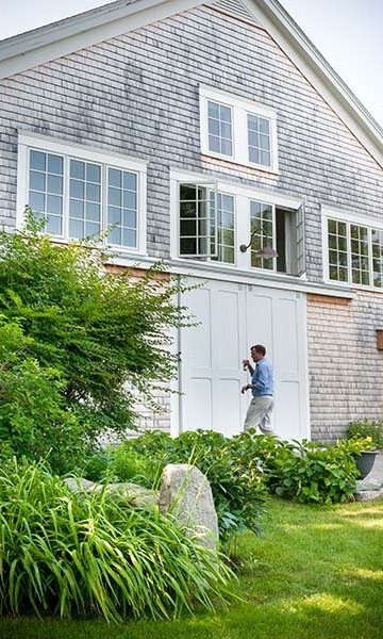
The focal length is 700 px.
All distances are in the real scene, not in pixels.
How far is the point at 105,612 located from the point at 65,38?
8.70 meters

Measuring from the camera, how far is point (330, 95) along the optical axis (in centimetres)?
1349

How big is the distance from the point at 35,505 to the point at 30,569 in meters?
0.43

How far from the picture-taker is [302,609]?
3.57 meters

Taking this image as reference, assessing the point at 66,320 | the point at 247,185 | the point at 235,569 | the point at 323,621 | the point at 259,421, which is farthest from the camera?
the point at 247,185

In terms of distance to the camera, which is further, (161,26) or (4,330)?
(161,26)

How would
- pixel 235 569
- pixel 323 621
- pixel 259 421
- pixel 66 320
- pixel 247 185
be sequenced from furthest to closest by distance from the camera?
pixel 247 185
pixel 259 421
pixel 66 320
pixel 235 569
pixel 323 621

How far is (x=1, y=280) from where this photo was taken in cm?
610

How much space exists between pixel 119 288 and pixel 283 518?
8.47 ft

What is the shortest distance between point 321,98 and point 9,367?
10330mm

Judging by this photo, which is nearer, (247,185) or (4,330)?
(4,330)

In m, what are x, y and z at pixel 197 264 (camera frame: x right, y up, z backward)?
(0.09, 0.86, -10.91)

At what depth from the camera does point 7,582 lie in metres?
3.33

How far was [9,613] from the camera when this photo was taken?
3.24 metres

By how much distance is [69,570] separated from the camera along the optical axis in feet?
10.3

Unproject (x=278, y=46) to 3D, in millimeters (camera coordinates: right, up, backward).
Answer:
(1592, 5009, -12773)

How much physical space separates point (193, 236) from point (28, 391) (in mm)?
6818

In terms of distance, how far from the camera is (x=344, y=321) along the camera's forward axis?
13055 millimetres

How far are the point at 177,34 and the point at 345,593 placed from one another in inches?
383

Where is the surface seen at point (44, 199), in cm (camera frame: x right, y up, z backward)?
(-201, 163, -949)

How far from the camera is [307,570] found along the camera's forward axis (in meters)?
4.46

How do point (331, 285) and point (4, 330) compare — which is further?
point (331, 285)

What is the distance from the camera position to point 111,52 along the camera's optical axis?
412 inches
